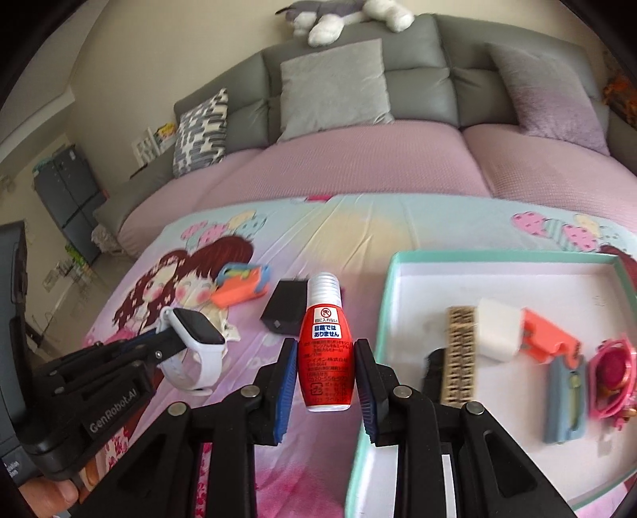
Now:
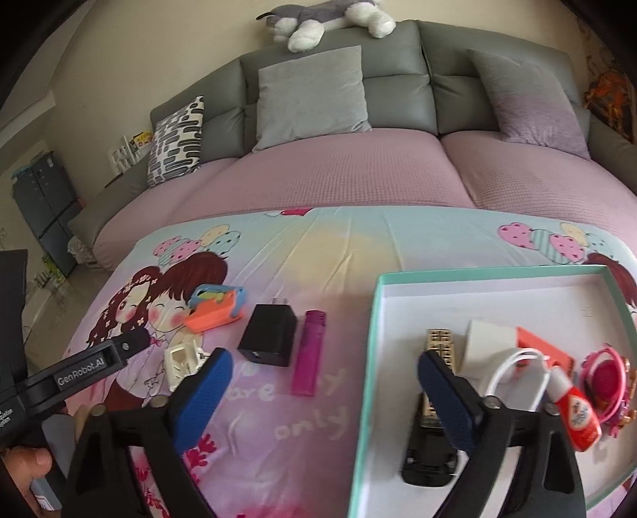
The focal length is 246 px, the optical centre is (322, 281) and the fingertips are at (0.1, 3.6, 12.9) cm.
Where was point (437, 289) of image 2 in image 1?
[450, 270]
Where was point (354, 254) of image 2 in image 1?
[373, 237]
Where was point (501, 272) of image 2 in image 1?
[511, 255]
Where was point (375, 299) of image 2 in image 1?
[389, 276]
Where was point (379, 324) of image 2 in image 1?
[393, 300]
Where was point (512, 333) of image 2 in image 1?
[518, 313]
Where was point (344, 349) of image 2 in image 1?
[359, 322]
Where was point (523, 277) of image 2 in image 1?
[534, 262]
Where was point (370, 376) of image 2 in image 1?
[380, 348]
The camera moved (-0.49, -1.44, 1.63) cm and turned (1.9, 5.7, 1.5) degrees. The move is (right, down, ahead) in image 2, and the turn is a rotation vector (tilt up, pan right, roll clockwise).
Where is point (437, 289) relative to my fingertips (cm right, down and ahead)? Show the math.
In image 1: (450, 270)
Lens distortion: too large to triangulate
Depth by eye ≈ 20.7 cm
Right of the camera ≈ 10.5 cm
Down from the camera ≈ 0.7 cm
From the fingertips = (right, down, depth) - fingertips = (10.5, 0.7, 20.7) - (0.1, 3.6, 12.9) = (10.4, -2.9, 7.8) cm
Is that point where the fingertips would close? no
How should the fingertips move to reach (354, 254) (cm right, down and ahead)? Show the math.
In image 1: (373, 237)
Lens distortion: small
Corrected for the turn = (373, 237) rotated by (-1.9, -5.7, -1.5) degrees = (347, 245)
Shift in y = 245 - 254 = -9 px, too small to triangulate
Depth by eye ≈ 27.5 cm
Right of the camera = (x - centre x) · depth / focal length = (354 - 322) · 27.5 / 246 = 3.6 cm
Down from the camera = (y - centre y) · depth / focal length = (254 - 281) · 27.5 / 246 = -3.0 cm
From the fingertips = (right, down, depth) - fingertips = (3.6, -3.0, 27.5) - (0.1, 3.6, 12.9) = (3.5, -6.6, 14.6) cm
Is that point where the fingertips would close? no
